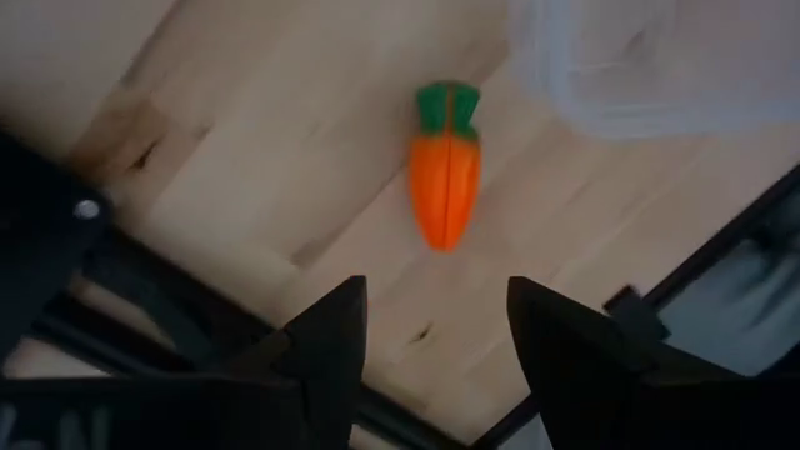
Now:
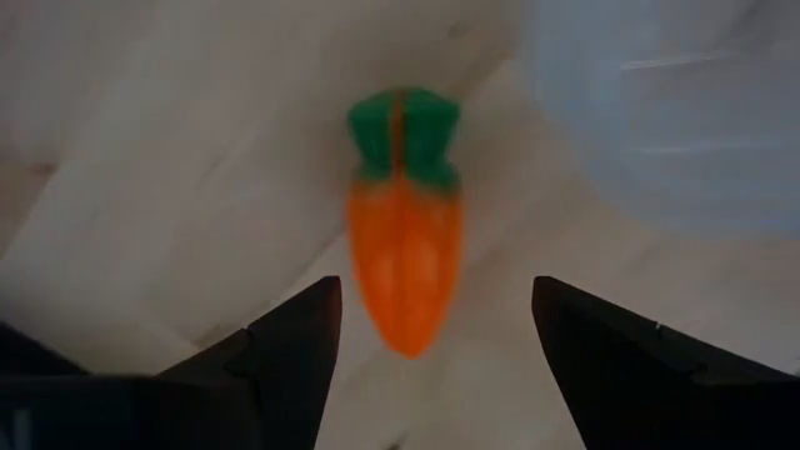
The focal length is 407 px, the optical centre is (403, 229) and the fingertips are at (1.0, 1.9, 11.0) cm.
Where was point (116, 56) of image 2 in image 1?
[258, 63]
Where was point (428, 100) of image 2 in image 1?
[465, 86]
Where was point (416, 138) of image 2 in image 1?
[459, 109]
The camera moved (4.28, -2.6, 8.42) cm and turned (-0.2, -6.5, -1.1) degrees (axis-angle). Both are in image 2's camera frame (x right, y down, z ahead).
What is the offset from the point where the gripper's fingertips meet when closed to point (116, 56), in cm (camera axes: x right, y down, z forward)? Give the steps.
In image 1: (258, 63)
Lens distortion: small
With the camera's turn undone = (258, 63) rotated by (0.2, 6.5, 1.1) degrees = (311, 65)
Shift in x = 311 - 116 = 195 px
Pixels from centre = 311 - 403 = -92 px
Depth = (focal length * move right - pixels from centre * move ahead) / shift = (407 * 4.28 - (-92) * 8.42) / 195 = (1741.96 - (-774.64)) / 195 = 2516.6 / 195 = 12.9 cm
Right of the camera: about -9.2 cm
Down from the camera: about -5.6 cm
Offset = (right, down, depth) - fingertips = (-9.2, -5.6, 12.9) - (1.0, 1.9, 11.0) = (-10.2, -7.5, 1.9) cm
If I closed now, would that point be between the fingertips? no
